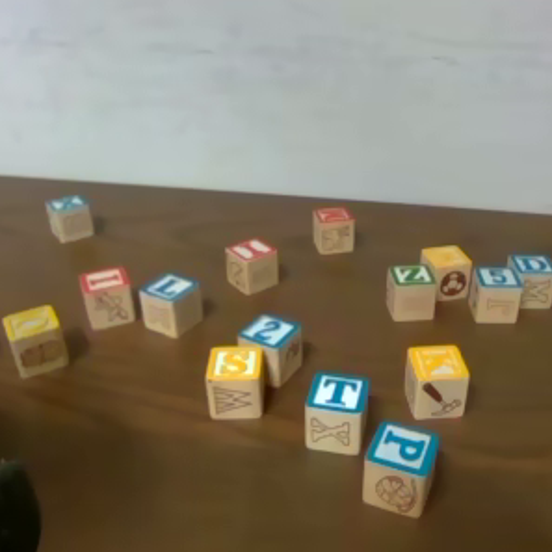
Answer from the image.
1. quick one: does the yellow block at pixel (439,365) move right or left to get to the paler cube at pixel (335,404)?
left
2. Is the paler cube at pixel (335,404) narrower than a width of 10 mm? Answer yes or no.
no
